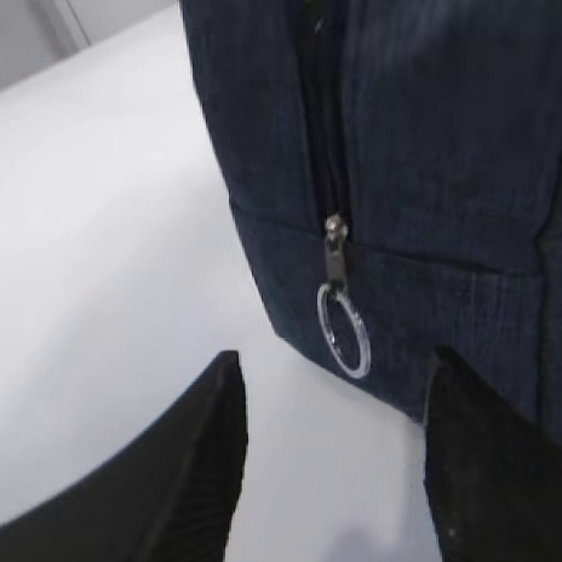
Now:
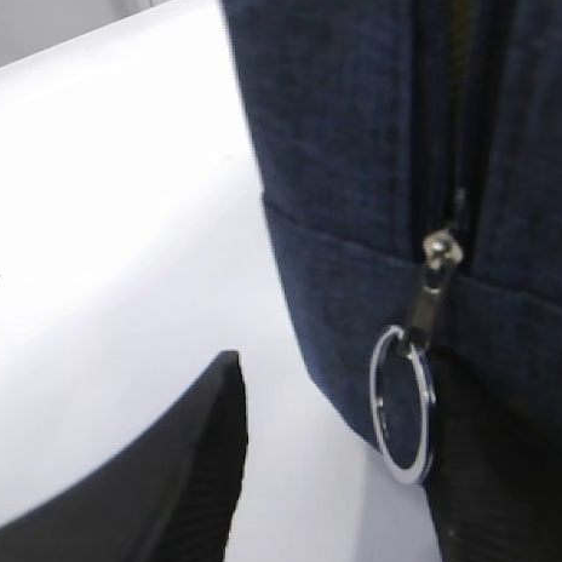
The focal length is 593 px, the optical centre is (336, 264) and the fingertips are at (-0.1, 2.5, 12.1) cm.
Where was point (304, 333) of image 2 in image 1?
[266, 292]
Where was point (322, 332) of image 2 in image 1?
[277, 289]
